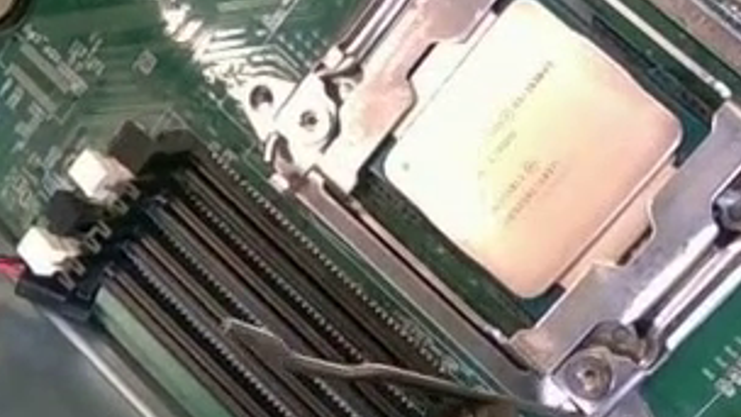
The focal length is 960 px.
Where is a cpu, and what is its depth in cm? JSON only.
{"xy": [535, 169], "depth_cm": 16.8}
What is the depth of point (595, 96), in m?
0.164
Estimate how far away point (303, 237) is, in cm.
18.9
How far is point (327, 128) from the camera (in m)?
0.180
